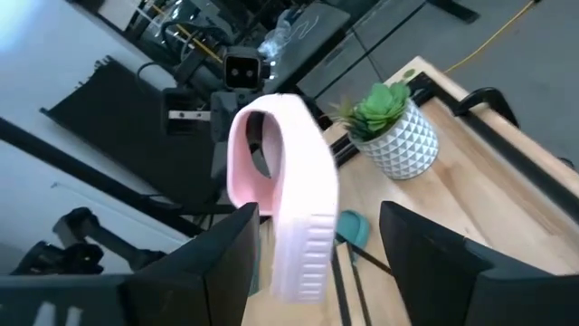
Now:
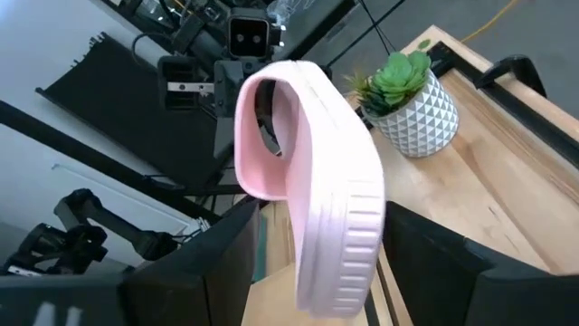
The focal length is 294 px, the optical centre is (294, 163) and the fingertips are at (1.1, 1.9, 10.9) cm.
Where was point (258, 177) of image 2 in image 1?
[249, 194]
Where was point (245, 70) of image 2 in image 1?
[238, 100]
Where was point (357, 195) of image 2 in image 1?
[317, 214]
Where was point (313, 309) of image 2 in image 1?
[284, 297]
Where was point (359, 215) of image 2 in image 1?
[318, 229]
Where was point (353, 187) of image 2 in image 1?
[316, 205]
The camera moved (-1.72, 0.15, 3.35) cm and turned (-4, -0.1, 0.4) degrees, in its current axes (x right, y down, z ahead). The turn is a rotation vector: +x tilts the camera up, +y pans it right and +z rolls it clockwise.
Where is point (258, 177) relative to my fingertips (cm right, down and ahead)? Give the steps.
Same point in image 1: (249, 194)
Lens distortion: small
Without the rotation = (249, 194) rotated by (4, 0.1, -0.4) degrees = (250, 174)
Disparity in x = 250 - 258 = -8 px, too small to triangulate
Depth ≈ 23.5 cm
Right of the camera = (x - centre x) · depth / focal length = (258 - 294) · 23.5 / 294 = -2.9 cm
Down from the camera = (y - centre y) · depth / focal length = (177 - 163) · 23.5 / 294 = 1.1 cm
From the fingertips = (right, down, depth) - fingertips = (-2.9, 1.1, 23.5) - (1.1, 1.9, 10.9) = (-4.0, -0.8, 12.6) cm
Between the fingers? no
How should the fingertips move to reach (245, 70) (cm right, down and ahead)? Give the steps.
Same point in image 1: (238, 100)
Lens distortion: small
Without the rotation = (238, 100) rotated by (4, 0.1, -0.4) degrees = (237, 79)
Disparity in y = 79 - 70 = 9 px, too small to triangulate
Depth ≈ 31.7 cm
Right of the camera = (x - centre x) · depth / focal length = (245 - 294) · 31.7 / 294 = -5.3 cm
Down from the camera = (y - centre y) · depth / focal length = (70 - 163) · 31.7 / 294 = -10.0 cm
From the fingertips = (right, down, depth) - fingertips = (-5.3, -10.0, 31.7) - (1.1, 1.9, 10.9) = (-6.4, -11.9, 20.8) cm
Between the fingers? no
